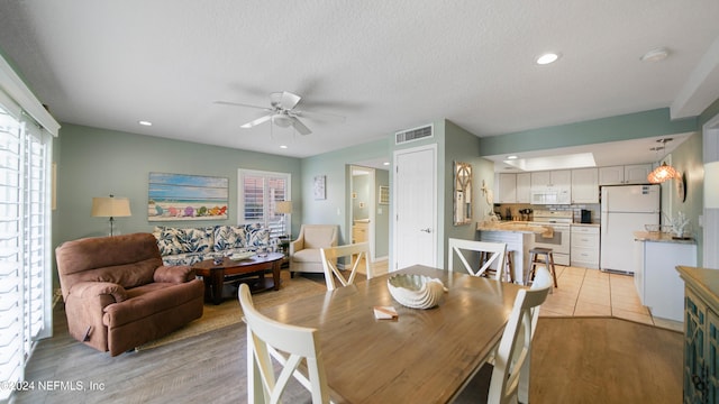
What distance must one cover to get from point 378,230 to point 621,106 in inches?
177

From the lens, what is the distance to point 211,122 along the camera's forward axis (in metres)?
3.63

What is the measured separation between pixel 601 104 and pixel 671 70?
2.41 feet

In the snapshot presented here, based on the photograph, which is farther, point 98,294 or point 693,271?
point 98,294

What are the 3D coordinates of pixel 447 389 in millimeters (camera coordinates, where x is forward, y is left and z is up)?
(767, -255, -545)

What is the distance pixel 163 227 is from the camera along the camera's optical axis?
441 centimetres

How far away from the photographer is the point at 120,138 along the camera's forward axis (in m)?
4.14

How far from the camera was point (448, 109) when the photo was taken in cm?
305

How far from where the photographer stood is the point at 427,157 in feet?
11.8

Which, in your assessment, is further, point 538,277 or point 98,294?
point 98,294

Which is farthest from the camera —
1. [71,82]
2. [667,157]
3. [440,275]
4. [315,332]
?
[667,157]

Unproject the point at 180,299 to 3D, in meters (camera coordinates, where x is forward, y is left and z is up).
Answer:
(2.64, 1.79, -0.97)

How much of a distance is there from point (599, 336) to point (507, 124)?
2585mm

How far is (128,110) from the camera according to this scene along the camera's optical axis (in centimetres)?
319

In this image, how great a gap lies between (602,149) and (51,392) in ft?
20.2

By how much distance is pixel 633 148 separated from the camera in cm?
368

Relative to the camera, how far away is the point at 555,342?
100.0 inches

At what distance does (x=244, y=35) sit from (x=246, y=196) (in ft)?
13.5

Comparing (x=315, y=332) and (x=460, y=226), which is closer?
(x=315, y=332)

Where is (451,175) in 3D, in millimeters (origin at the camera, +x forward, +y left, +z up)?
(3553, -1228, 354)

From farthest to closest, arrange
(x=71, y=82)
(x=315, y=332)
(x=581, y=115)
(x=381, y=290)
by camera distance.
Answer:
(x=581, y=115), (x=71, y=82), (x=381, y=290), (x=315, y=332)

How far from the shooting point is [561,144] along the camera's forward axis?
3.52 metres

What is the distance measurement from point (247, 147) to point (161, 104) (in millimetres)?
2169
